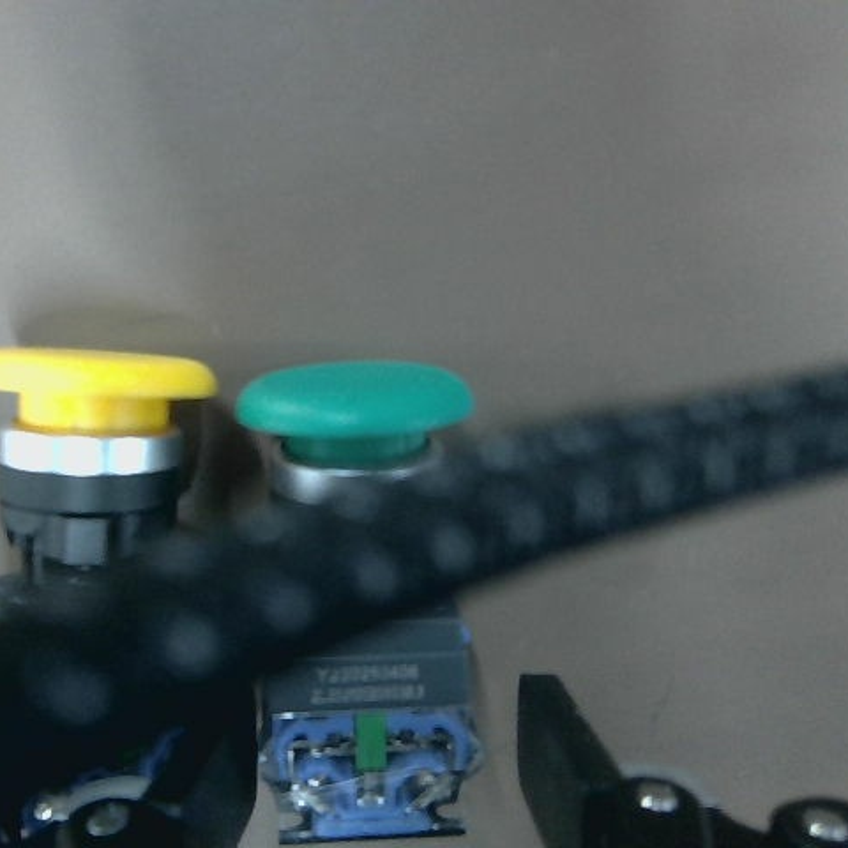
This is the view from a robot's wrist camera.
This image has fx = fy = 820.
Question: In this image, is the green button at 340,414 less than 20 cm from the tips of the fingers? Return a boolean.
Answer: true

